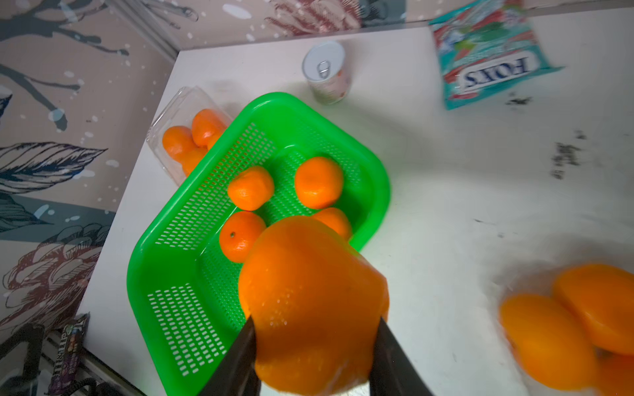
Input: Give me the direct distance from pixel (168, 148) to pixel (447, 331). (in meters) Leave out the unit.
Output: 0.540
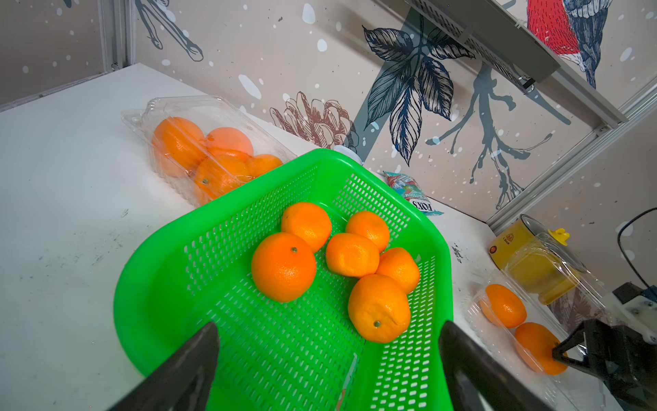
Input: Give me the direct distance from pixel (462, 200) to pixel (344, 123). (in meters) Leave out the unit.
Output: 0.510
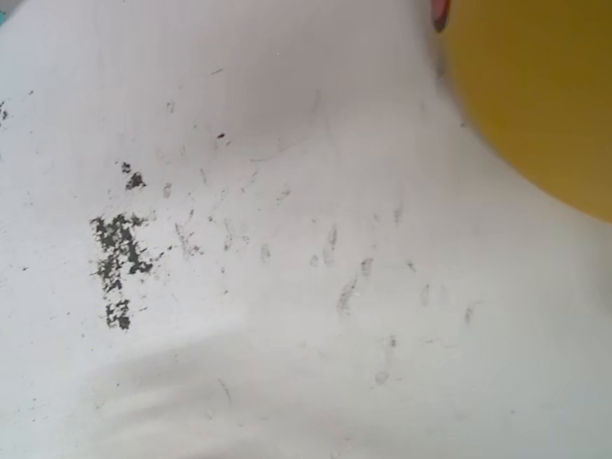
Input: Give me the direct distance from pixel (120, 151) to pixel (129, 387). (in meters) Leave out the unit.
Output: 0.097
